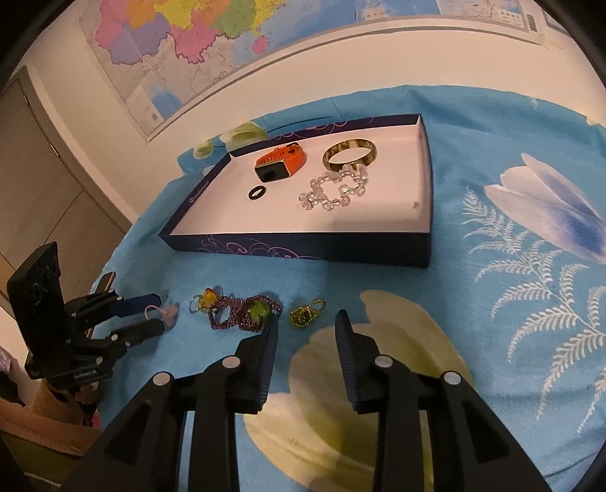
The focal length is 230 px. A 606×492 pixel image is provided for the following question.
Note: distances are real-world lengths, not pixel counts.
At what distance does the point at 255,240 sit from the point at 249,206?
96 mm

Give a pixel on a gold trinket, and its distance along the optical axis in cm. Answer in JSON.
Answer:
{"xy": [306, 313], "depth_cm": 14.8}

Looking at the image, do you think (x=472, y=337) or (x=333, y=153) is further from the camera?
(x=333, y=153)

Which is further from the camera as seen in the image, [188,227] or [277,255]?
[188,227]

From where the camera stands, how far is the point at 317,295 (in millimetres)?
154

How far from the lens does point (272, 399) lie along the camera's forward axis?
121mm

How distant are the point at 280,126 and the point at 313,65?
128 mm

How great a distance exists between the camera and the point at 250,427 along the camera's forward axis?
0.11m

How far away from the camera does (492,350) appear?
8.6 centimetres

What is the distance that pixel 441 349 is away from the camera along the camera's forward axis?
10.1 centimetres

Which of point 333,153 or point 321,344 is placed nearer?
point 321,344

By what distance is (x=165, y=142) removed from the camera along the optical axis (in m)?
0.52

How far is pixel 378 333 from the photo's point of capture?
0.12 meters

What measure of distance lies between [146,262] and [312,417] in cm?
32.5

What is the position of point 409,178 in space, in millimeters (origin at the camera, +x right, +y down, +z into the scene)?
(95, -76, 186)

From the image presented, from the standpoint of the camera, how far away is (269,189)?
0.26 meters

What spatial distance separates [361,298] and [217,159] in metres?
0.48

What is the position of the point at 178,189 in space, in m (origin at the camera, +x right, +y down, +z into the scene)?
(-0.276, -0.159, 0.438)
